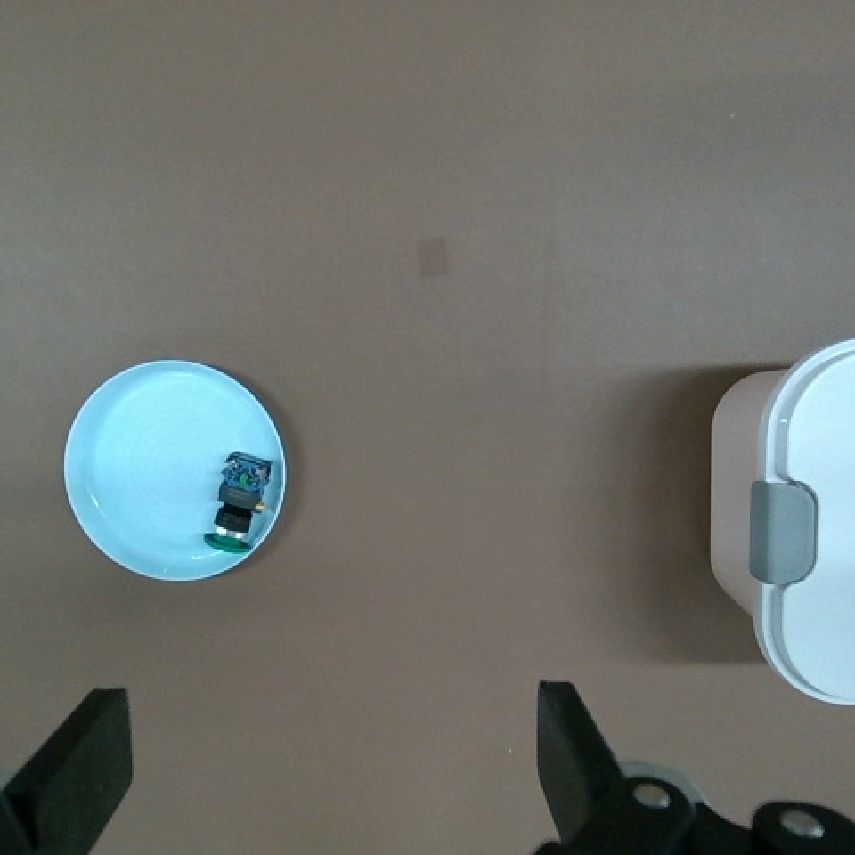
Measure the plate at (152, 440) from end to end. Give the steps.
Real span ≈ 18.4 cm
Edge pixels: (175, 360), (175, 579)
Span in the image = 579 − 360 = 219 px
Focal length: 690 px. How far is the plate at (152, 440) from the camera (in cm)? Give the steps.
Depth = focal length × real span / span in the image = 690 × 18.4 / 219 = 58.0 cm
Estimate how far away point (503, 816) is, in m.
0.617
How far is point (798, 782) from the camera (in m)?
0.607
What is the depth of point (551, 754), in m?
0.136
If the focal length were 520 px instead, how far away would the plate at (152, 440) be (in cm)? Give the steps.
Depth = focal length × real span / span in the image = 520 × 18.4 / 219 = 43.7 cm
